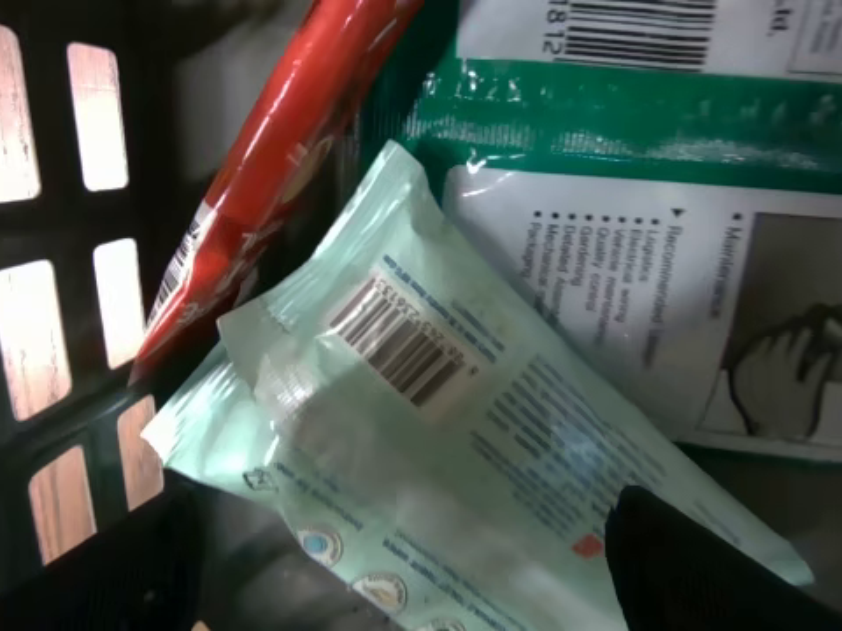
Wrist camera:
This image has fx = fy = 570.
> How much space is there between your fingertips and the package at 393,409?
I'd put it at 3.2 centimeters.
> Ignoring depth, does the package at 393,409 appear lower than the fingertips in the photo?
No.
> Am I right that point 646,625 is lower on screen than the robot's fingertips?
Yes.
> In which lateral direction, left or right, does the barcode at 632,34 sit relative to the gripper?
It's right for the barcode at 632,34.
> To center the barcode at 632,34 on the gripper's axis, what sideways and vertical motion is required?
The gripper should go 4.5 centimeters right and 7.3 centimeters up.
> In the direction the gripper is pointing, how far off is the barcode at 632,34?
That'd be 4.9 centimeters.
